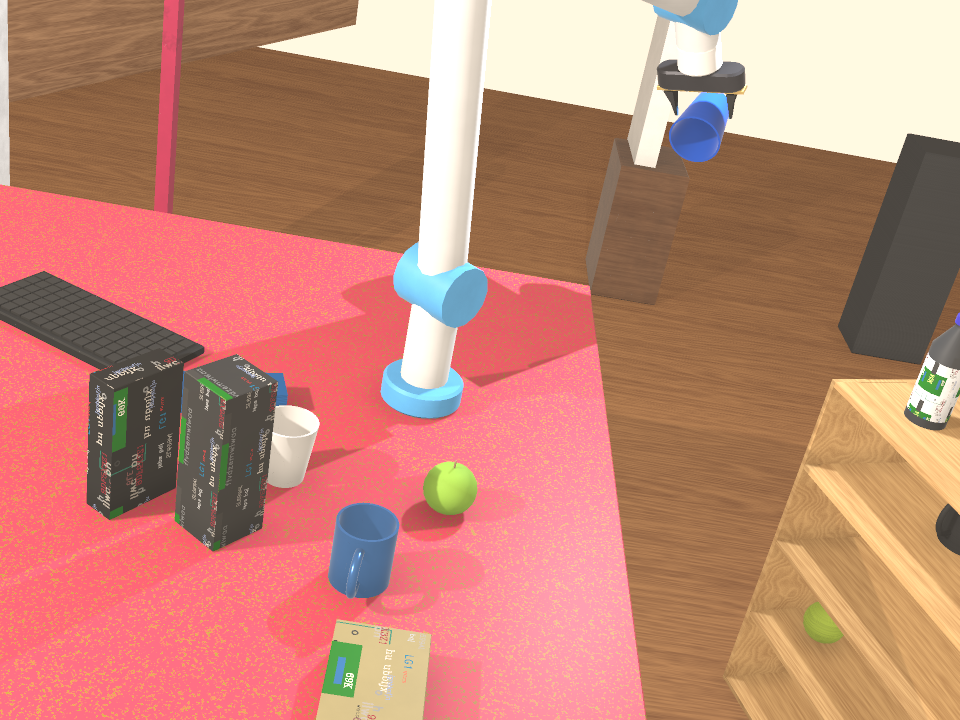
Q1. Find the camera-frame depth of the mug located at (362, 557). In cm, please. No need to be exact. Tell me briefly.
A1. Roughly 123 centimeters from the viewpoint.

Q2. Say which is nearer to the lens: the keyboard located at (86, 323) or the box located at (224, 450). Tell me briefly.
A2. The box, it seems.

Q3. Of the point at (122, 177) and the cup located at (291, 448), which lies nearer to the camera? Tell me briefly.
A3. That's the cup located at (291, 448).

